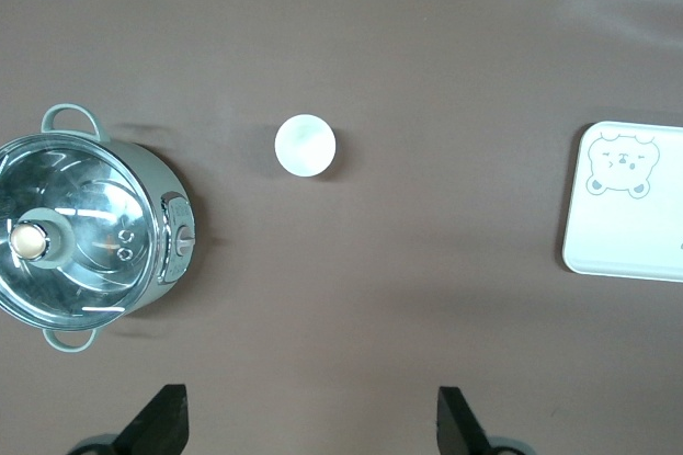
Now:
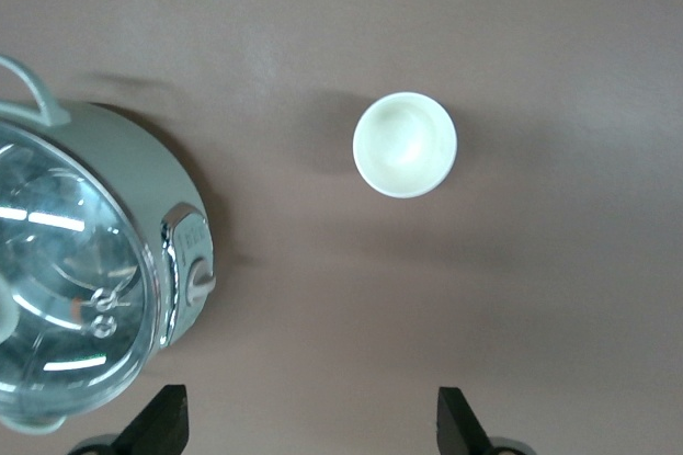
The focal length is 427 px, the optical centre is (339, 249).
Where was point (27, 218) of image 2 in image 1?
[76, 213]
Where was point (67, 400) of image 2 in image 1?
[94, 321]
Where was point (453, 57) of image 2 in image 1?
[340, 100]
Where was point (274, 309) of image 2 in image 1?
[239, 276]
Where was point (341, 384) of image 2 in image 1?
[291, 333]
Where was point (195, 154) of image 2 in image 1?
[184, 170]
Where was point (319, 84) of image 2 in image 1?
[260, 122]
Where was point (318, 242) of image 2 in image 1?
[266, 225]
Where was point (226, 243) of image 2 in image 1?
[204, 230]
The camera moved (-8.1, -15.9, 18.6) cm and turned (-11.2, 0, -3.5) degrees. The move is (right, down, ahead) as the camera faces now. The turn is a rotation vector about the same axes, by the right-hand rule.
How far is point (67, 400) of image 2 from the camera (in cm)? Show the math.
Match in image 1: (94, 321)
Lens distortion: small
Without the rotation = (94, 321) rotated by (11.2, 0, 3.5) degrees = (95, 222)
Disparity in y = 222 - 400 = -178 px
Pixels from centre = 222 - 249 = -27 px
Depth = (focal length * move down - pixels from centre * move ahead) / disparity = (427 * (-15.9) - (-27) * 18.6) / (-178) = (-6789.3 - (-502.2)) / (-178) = -6287.1 / (-178) = 35.3 cm
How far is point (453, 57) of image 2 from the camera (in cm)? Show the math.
Match in image 1: (340, 100)
Lens distortion: small
Without the rotation = (340, 100) rotated by (11.2, 0, 3.5) degrees = (353, -1)
Disparity in x = 353 - 453 = -100 px
Pixels from centre = 353 - 339 = 14 px
Depth = (focal length * move right - pixels from centre * move ahead) / disparity = (427 * (-8.1) - 14 * 18.6) / (-100) = (-3458.7 - 260.4) / (-100) = -3719.1 / (-100) = 37.2 cm
